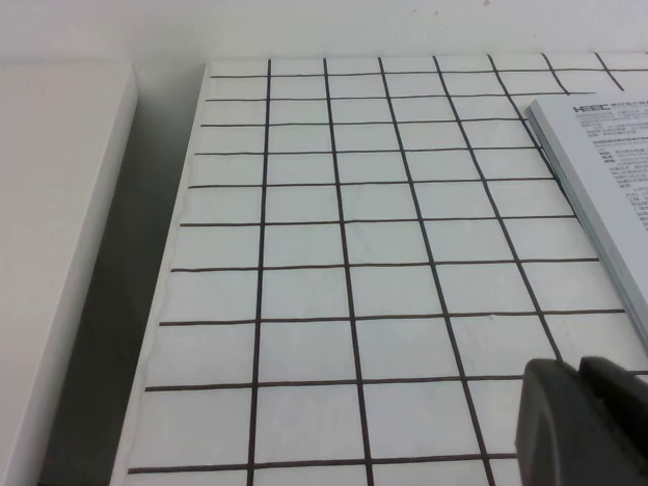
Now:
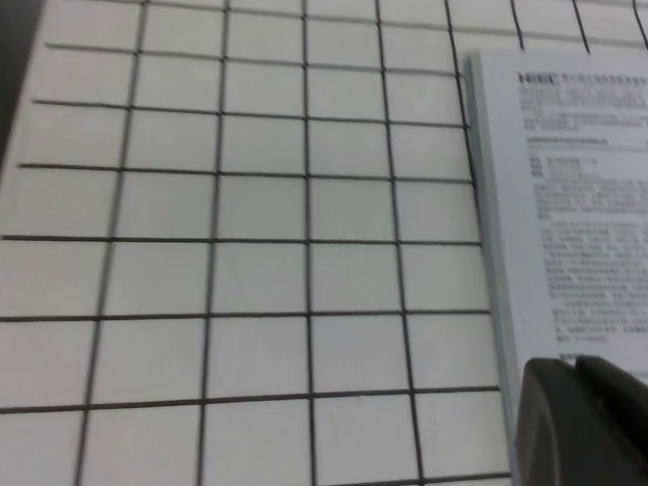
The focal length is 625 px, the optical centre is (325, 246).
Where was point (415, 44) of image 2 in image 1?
[481, 105]
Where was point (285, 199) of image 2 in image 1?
[395, 196]
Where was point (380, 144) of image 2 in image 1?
[467, 161]
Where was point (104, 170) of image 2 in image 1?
[252, 187]
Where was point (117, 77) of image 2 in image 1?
[254, 139]
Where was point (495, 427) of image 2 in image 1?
[622, 332]
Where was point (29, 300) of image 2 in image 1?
[202, 263]
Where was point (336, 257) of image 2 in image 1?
[446, 227]
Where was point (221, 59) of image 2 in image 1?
[330, 124]
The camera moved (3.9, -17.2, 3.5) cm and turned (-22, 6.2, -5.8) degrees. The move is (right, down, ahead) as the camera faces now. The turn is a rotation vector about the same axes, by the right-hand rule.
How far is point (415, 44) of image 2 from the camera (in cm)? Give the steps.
In image 1: (481, 105)
Lens distortion: small
Without the rotation = (481, 105) rotated by (22, -6.2, 5.8) degrees = (460, -162)
Disparity in y = -162 - 44 = -206 px
Pixels from centre = -162 - 246 = -408 px
Depth = (focal length * move down - pixels from centre * move ahead) / disparity = (625 * (-17.2) - (-408) * 3.5) / (-206) = (-10750 - (-1428)) / (-206) = -9322 / (-206) = 45.3 cm
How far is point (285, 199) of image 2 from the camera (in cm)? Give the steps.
In image 1: (395, 196)
Lens distortion: small
Without the rotation = (395, 196) rotated by (22, -6.2, 5.8) degrees = (349, -60)
Disparity in y = -60 - 199 = -259 px
Pixels from centre = -60 - 246 = -306 px
Depth = (focal length * move down - pixels from centre * move ahead) / disparity = (625 * (-17.2) - (-306) * 3.5) / (-259) = (-10750 - (-1071)) / (-259) = -9679 / (-259) = 37.4 cm
